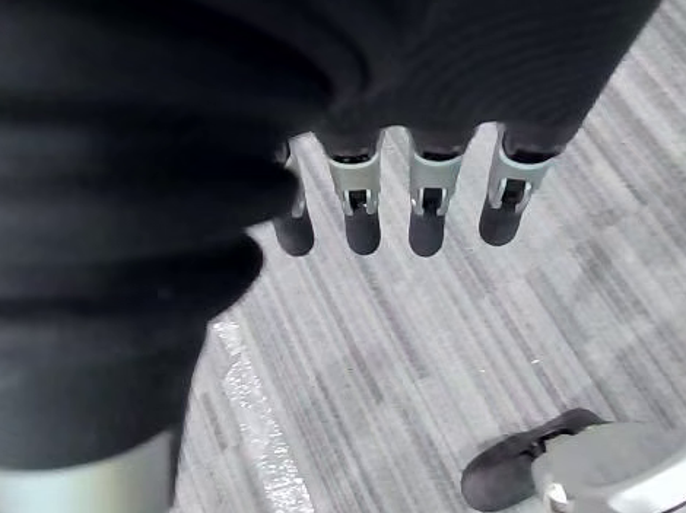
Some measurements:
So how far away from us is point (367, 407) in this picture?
About 58.3 centimetres

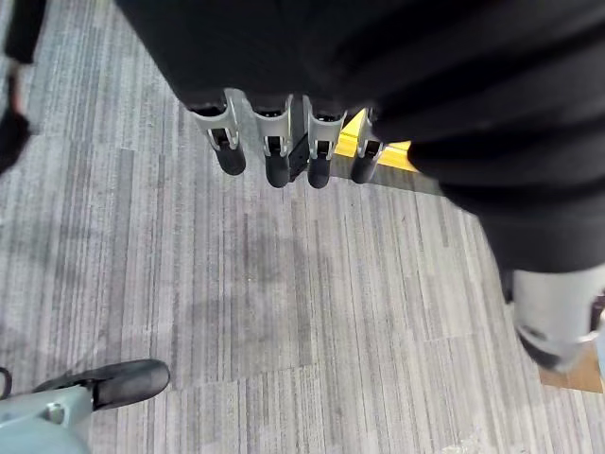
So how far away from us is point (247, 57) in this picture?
About 7.1 centimetres

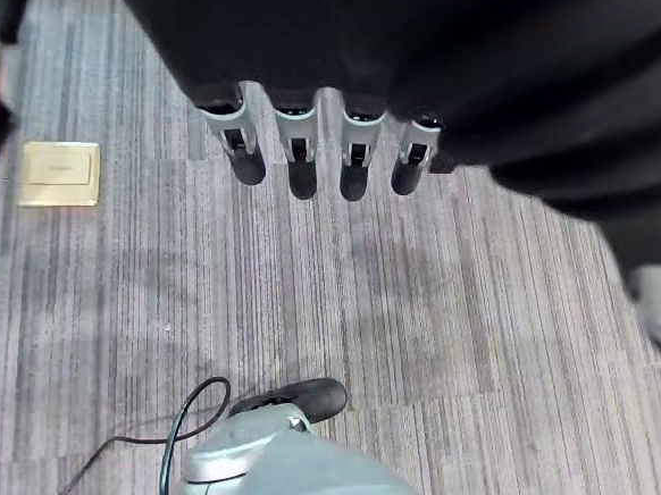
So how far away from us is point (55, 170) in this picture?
About 59.6 centimetres

